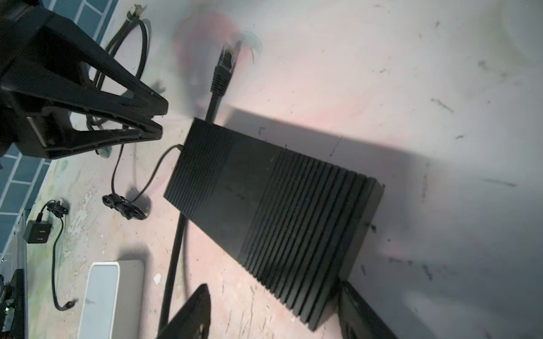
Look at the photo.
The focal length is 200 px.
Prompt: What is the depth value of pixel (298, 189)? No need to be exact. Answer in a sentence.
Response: The depth is 10 cm.

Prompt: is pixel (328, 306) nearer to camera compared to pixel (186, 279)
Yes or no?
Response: yes

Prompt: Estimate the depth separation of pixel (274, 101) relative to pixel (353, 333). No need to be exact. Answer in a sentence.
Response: Depth difference is 9 cm.

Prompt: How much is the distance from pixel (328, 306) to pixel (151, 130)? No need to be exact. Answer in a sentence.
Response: It comes to 15 cm.

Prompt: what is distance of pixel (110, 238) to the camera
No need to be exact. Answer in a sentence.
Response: Its depth is about 25 cm.

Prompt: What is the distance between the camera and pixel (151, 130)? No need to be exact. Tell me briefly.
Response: Estimated at 15 cm.

